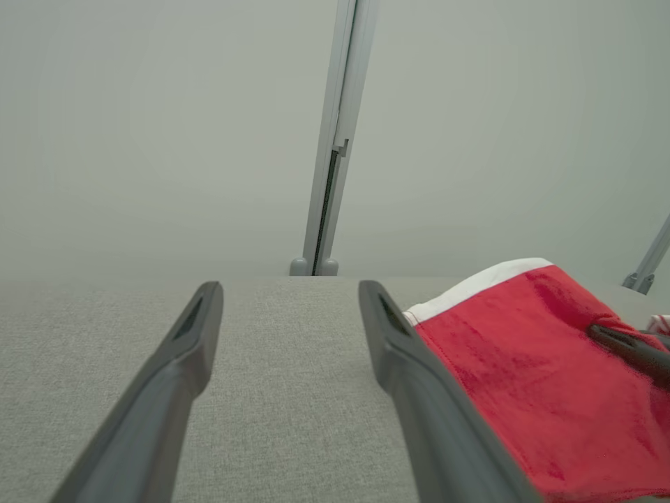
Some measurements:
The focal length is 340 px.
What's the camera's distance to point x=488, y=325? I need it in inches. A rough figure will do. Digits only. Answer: 11
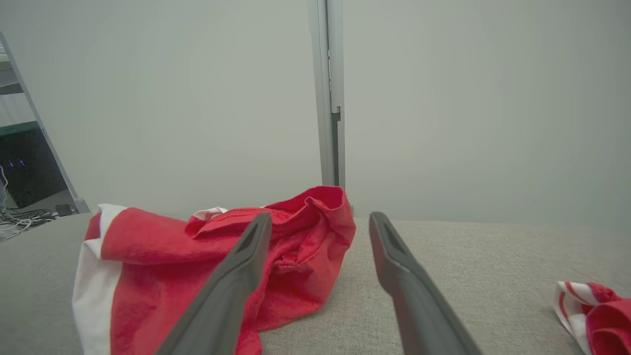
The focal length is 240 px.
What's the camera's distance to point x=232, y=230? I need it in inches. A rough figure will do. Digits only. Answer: 7
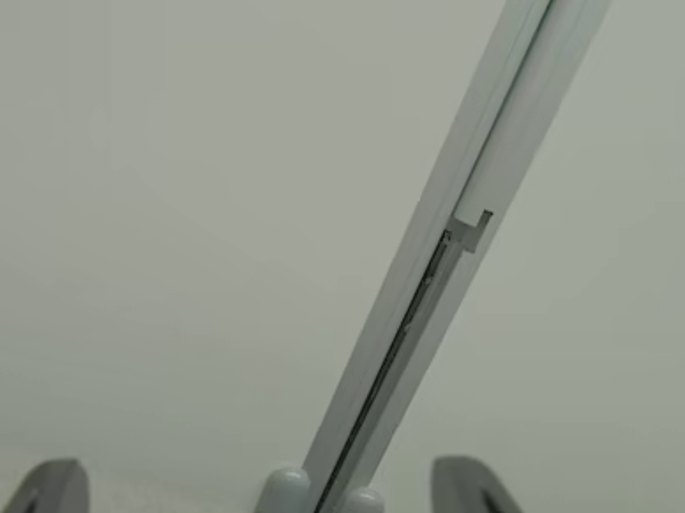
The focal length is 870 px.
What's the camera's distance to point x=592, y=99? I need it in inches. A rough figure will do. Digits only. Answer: 27
